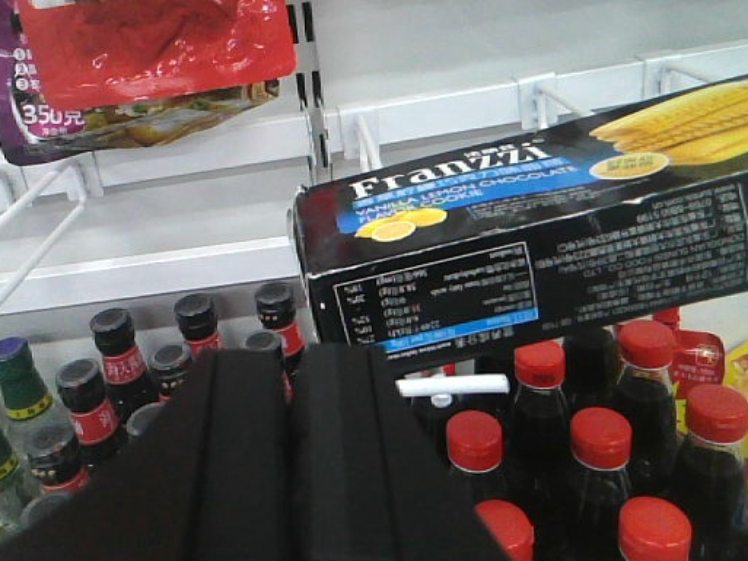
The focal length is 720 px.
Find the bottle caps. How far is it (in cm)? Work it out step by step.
Pixel: (602, 439)
Endpoints: (601, 407), (601, 469)
Size in the image = 469 − 407 = 62 px
Real size ≈ 3.3 cm
Distance = focal length × real size / size in the image = 720 × 3.3 / 62 = 38.3 cm
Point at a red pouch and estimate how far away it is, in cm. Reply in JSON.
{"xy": [158, 32], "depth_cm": 40.1}
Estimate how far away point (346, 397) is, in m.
0.096
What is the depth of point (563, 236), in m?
0.197
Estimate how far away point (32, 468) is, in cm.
43.7
